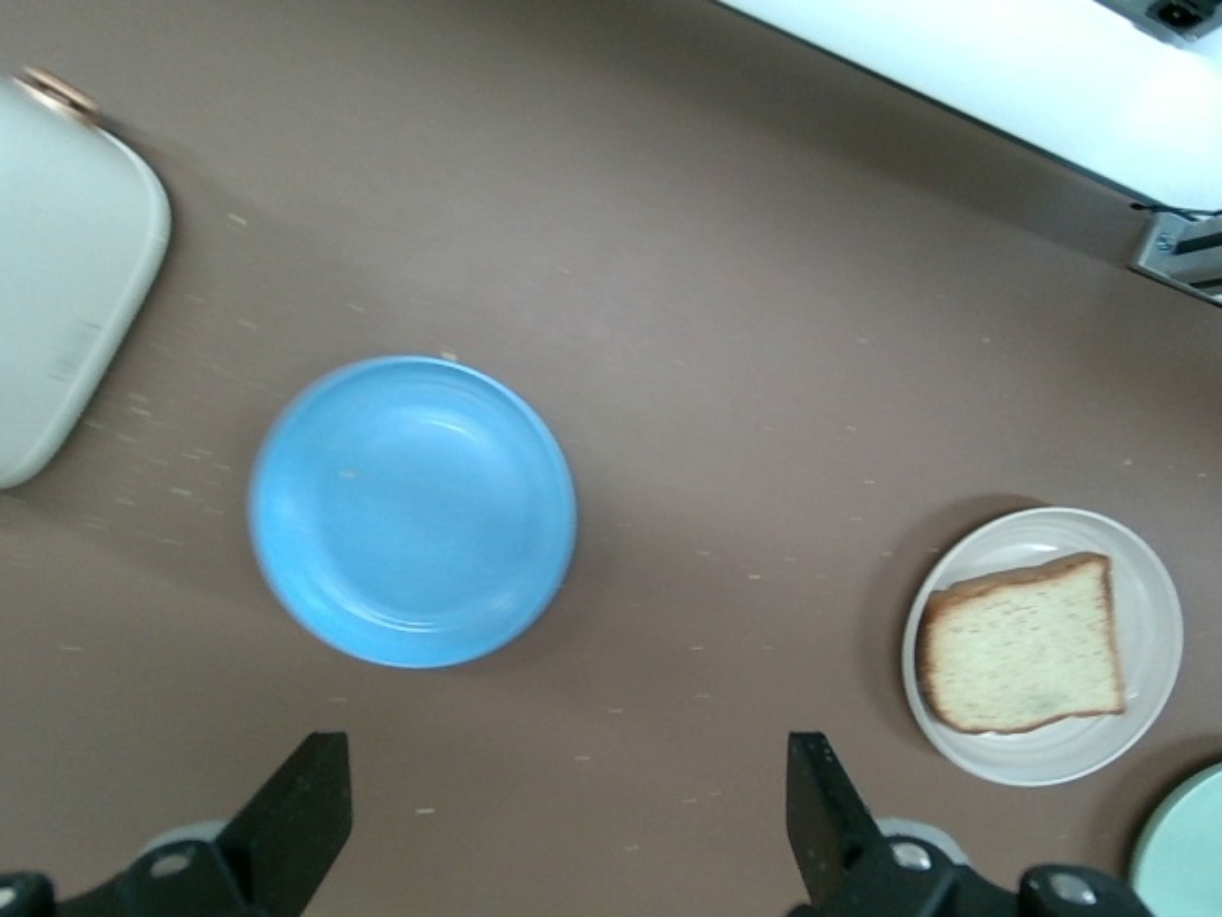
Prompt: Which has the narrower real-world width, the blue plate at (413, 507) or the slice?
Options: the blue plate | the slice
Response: the slice

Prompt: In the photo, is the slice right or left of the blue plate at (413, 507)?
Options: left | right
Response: right

